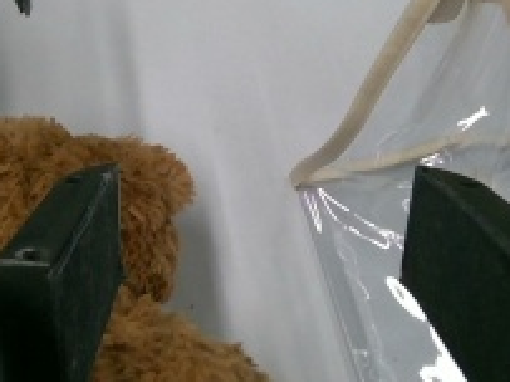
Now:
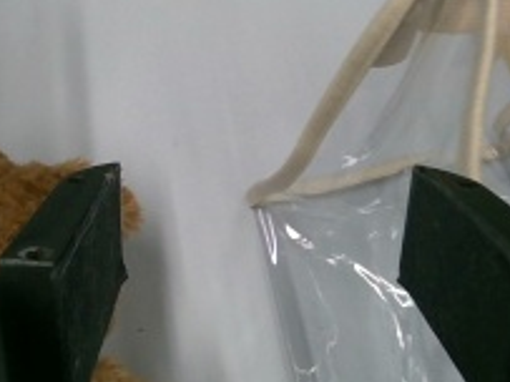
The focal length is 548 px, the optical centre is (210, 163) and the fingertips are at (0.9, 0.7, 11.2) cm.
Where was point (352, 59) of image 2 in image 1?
[408, 14]
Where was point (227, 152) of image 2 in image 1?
[267, 137]
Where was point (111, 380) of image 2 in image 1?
[183, 330]
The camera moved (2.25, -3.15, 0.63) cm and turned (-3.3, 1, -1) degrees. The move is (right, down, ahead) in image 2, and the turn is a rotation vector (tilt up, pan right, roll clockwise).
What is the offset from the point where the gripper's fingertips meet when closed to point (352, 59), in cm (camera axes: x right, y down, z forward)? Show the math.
Same point in image 1: (408, 14)
Lens distortion: small
Corrected for the turn = (408, 14) rotated by (3.3, -1, 1) degrees = (403, -16)
Disparity in y = -16 - 59 = -75 px
Pixels from centre = -16 - 163 = -179 px
Depth = (focal length * move down - pixels from centre * move ahead) / disparity = (548 * (-3.15) - (-179) * 0.63) / (-75) = (-1726.2 - (-112.77)) / (-75) = -1613.43 / (-75) = 21.5 cm
Right of the camera = (x - centre x) * depth / focal length = (352 - 210) * 21.5 / 548 = 5.6 cm
Down from the camera = (y - centre y) * depth / focal length = (59 - 163) * 21.5 / 548 = -4.1 cm
Offset = (right, down, depth) - fingertips = (5.6, -4.1, 21.5) - (0.9, 0.7, 11.2) = (4.7, -4.8, 10.3) cm
Between the fingers? no
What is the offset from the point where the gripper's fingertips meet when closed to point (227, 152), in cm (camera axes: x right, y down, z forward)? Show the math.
Same point in image 1: (267, 137)
Lens distortion: small
Corrected for the turn = (267, 137) rotated by (3.3, -1, 1) degrees = (258, 106)
Disparity in y = 106 - 152 = -46 px
Pixels from centre = 106 - 163 = -57 px
Depth = (focal length * move down - pixels from centre * move ahead) / disparity = (548 * (-3.15) - (-57) * 0.63) / (-46) = (-1726.2 - (-35.91)) / (-46) = -1690.29 / (-46) = 36.7 cm
Right of the camera = (x - centre x) * depth / focal length = (227 - 210) * 36.7 / 548 = 1.1 cm
Down from the camera = (y - centre y) * depth / focal length = (152 - 163) * 36.7 / 548 = -0.7 cm
Offset = (right, down, depth) - fingertips = (1.1, -0.7, 36.7) - (0.9, 0.7, 11.2) = (0.2, -1.4, 25.5) cm
Between the fingers? no
